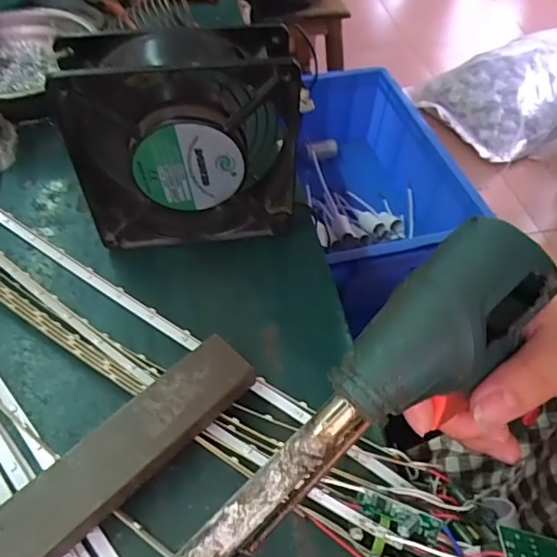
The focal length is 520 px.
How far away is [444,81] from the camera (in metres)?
1.865

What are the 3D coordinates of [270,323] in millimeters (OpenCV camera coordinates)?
(-4, 26, 298)

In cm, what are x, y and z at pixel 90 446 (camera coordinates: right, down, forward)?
(-8.1, 7.2, 22.4)

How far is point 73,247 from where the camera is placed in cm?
32.8

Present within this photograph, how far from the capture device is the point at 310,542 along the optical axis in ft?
0.742

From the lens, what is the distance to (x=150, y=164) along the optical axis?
10.95 inches

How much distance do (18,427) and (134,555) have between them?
0.084 meters

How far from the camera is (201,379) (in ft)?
0.792

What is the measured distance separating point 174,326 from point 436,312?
158 millimetres

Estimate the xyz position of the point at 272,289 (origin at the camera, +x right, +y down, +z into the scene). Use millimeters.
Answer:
(-4, 7, 313)

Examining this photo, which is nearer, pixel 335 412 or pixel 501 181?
pixel 335 412

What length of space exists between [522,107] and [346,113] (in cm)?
90.8

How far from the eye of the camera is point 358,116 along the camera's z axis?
1.192 meters

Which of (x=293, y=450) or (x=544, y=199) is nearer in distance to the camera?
(x=293, y=450)

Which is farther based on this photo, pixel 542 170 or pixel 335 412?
pixel 542 170

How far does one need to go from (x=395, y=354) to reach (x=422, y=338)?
0.035 feet

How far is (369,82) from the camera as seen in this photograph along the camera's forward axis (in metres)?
1.118

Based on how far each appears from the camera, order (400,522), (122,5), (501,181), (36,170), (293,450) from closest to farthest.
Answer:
(293,450) < (400,522) < (36,170) < (122,5) < (501,181)

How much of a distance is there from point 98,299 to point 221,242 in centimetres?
8.2

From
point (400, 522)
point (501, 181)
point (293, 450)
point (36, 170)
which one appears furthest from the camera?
point (501, 181)

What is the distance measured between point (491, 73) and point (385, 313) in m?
1.896

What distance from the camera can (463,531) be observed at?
0.763ft

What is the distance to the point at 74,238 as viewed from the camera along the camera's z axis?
333 millimetres
